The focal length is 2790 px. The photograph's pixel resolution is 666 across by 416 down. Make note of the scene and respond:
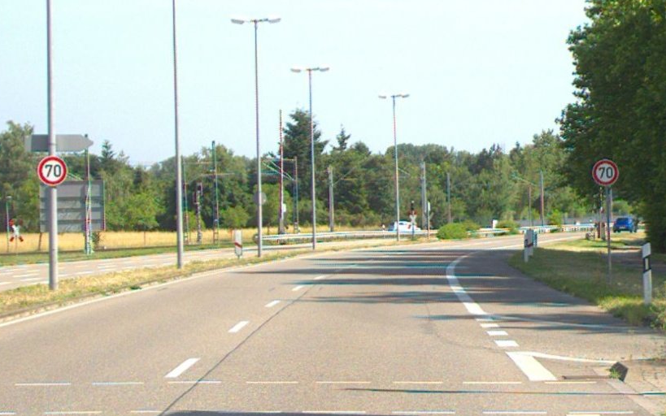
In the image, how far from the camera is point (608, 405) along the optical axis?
74.7 feet

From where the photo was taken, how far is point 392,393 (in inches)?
952

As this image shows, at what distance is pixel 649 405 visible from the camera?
22399mm

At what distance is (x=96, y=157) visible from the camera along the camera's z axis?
56638 millimetres

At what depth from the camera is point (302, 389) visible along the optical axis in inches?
974

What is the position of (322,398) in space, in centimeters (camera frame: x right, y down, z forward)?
(-9, 159, 2344)

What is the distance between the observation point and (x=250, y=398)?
23.5 m

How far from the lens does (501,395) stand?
2409cm

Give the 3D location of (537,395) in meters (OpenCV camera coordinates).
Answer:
(1.77, 1.61, 24.06)

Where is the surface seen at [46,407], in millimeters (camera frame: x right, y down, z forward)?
(-2304, 1594, 22469)

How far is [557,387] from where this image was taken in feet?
82.9

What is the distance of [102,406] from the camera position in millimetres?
22386
